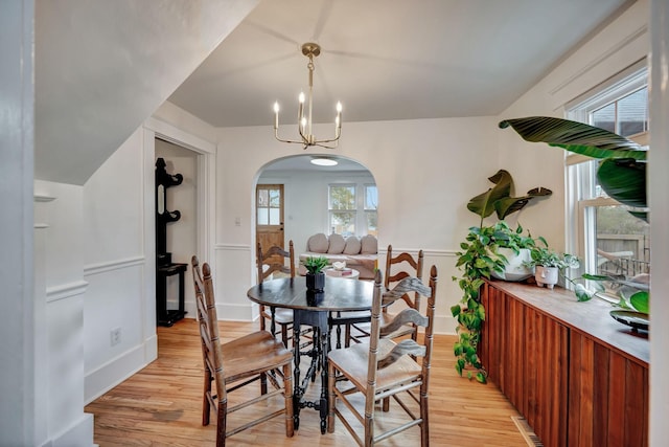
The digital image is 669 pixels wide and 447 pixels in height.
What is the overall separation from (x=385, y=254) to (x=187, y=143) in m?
2.46

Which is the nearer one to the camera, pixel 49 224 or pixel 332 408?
pixel 49 224

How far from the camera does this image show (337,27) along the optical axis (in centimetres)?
164

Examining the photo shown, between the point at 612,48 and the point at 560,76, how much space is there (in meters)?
0.46

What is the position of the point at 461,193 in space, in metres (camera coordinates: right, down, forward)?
(1.42, -0.34, 3.18)

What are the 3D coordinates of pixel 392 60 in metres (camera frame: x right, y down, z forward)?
(0.41, -1.15, 2.00)

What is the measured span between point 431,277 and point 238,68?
1.99m

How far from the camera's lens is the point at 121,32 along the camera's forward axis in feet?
3.40

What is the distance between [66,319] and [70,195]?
0.62 m

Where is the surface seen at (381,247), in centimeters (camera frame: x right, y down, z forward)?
(54, 28, 330)

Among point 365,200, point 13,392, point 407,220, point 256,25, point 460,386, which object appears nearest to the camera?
point 13,392

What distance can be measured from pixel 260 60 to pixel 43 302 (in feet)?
6.06

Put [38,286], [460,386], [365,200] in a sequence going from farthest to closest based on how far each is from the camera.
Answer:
[365,200] → [460,386] → [38,286]

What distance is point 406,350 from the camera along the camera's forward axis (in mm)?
1287

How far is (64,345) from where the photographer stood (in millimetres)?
1383

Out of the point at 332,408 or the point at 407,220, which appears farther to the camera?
the point at 407,220

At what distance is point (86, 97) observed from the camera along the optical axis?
1132 millimetres

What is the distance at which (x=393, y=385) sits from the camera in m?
1.43

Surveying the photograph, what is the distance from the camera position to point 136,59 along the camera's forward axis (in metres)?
1.15

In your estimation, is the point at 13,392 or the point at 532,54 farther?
the point at 532,54

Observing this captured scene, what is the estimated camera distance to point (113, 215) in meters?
2.18

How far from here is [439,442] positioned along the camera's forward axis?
1614 millimetres

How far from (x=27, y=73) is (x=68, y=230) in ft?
4.70
